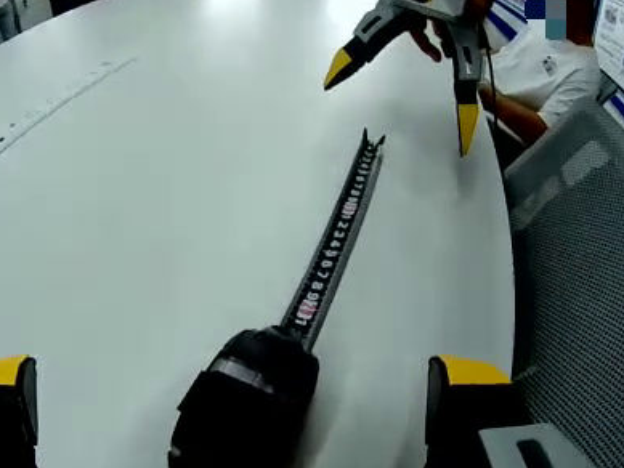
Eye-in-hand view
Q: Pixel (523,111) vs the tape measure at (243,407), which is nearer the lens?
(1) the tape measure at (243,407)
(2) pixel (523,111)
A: 1
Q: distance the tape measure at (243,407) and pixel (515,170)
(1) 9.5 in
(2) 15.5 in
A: 2
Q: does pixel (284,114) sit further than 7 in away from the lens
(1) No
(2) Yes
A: 2
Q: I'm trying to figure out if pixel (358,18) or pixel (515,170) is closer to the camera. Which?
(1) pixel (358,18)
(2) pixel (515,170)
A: 2
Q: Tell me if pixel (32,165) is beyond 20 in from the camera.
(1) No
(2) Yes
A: 1
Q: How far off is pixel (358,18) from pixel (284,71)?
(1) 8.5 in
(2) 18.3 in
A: 2
